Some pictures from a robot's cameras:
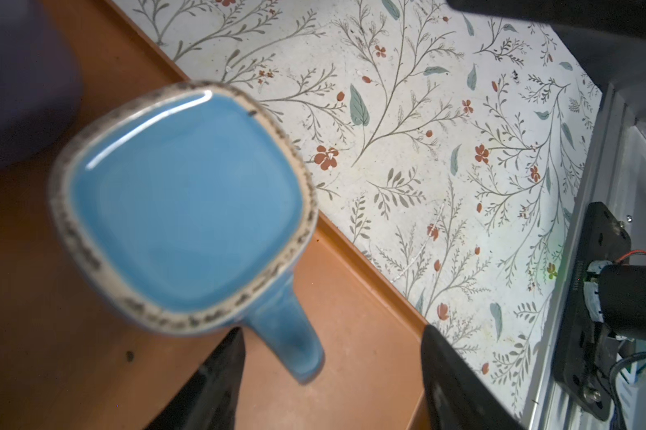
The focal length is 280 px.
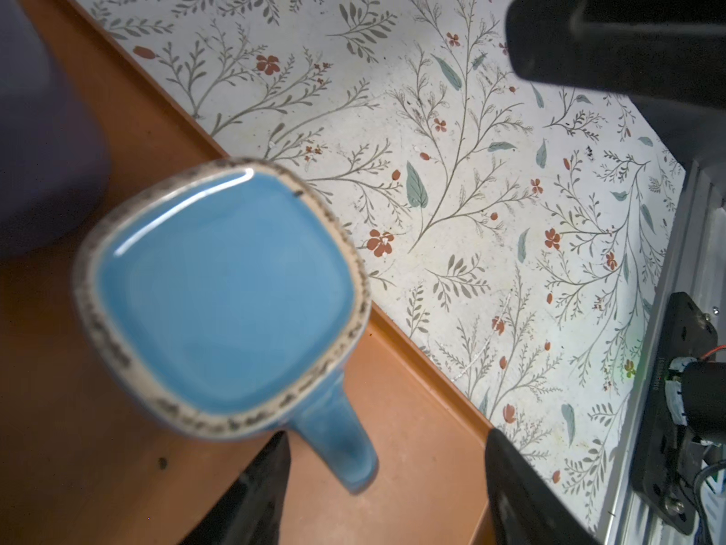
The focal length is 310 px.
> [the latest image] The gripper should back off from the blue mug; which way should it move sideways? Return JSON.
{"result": "right"}
